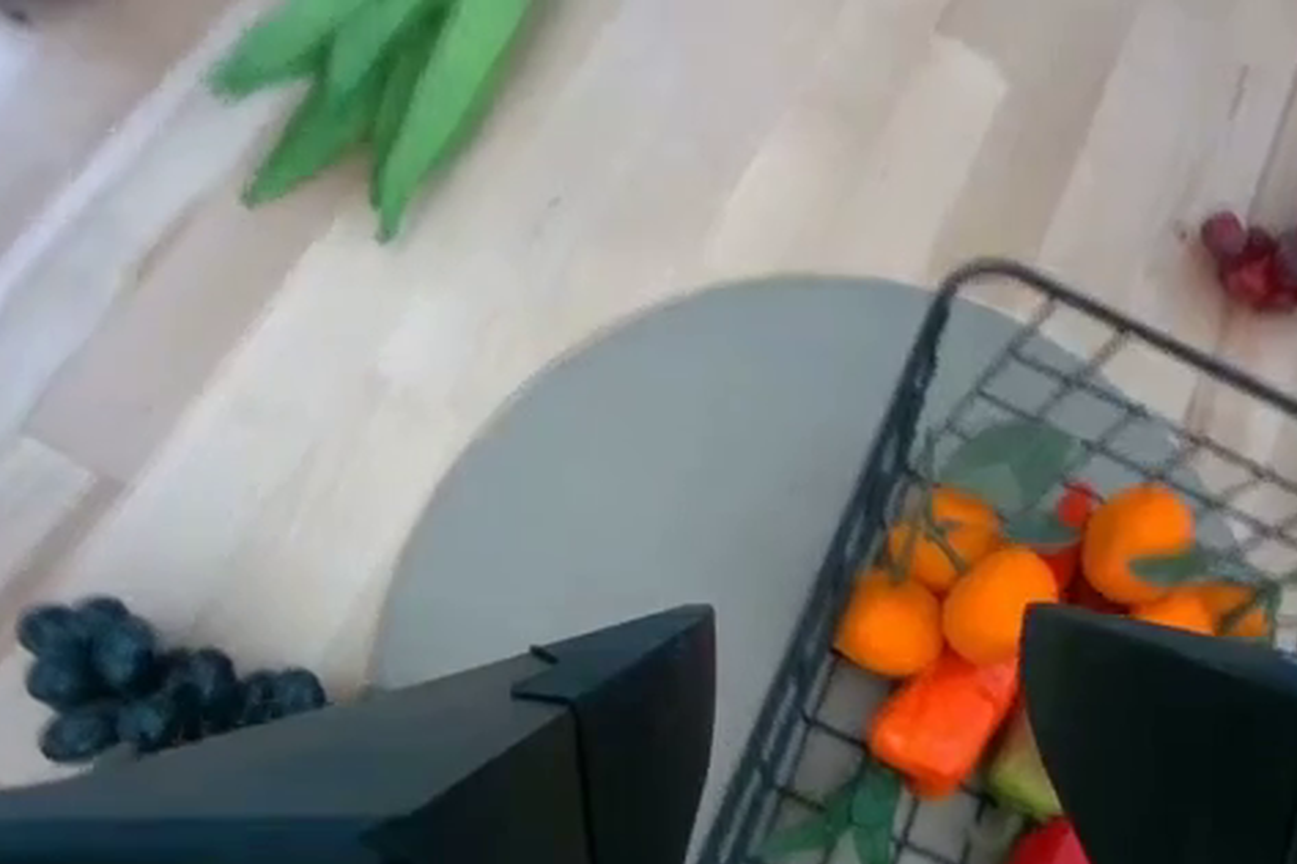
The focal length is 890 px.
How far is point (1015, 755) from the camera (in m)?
0.333
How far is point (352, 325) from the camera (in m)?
0.364
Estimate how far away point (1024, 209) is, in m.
0.444
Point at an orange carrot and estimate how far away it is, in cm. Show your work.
Location: (933, 725)
Edge pixels: (903, 774), (976, 665)
Apparent size = sqrt((976 - 903)^2 + (774 - 665)^2) = 131 px
Physical size ≈ 4.8 cm
Distance from the camera = focal length * physical size / apparent size = 890 * 4.8 / 131 = 32.6 cm
